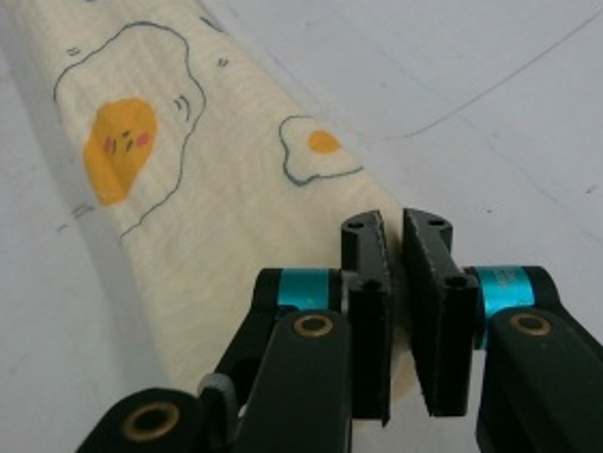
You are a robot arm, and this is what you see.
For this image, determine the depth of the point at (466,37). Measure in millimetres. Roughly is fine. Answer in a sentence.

From the look of it, the point at (466,37) is 188 mm from the camera.

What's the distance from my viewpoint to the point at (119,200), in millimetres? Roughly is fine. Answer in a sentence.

From the lens, the point at (119,200) is about 174 mm away.

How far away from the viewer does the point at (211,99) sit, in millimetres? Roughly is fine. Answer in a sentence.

Along the camera's viewing axis, the point at (211,99) is 171 mm out.

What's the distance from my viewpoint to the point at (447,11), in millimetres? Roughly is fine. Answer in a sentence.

Seen from the camera, the point at (447,11) lies at a depth of 195 mm.

